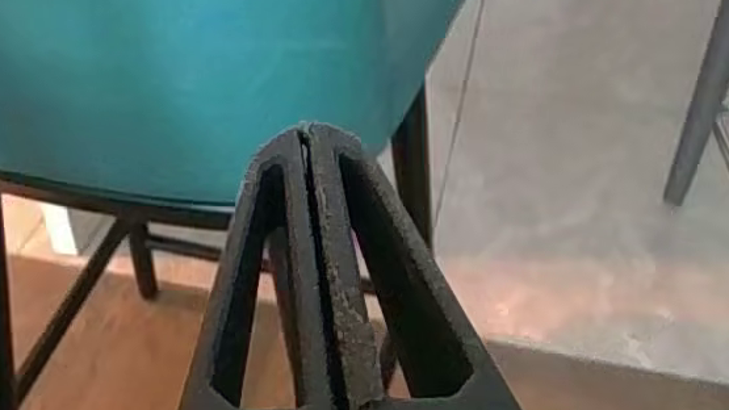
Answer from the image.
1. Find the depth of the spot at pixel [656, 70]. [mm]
about 1658 mm
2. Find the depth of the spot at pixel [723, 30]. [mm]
about 1177 mm
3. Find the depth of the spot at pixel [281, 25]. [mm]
about 400 mm
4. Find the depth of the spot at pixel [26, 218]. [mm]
about 1308 mm
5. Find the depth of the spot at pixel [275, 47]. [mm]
about 409 mm
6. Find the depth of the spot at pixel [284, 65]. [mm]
about 419 mm
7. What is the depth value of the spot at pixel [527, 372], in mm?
about 1117 mm
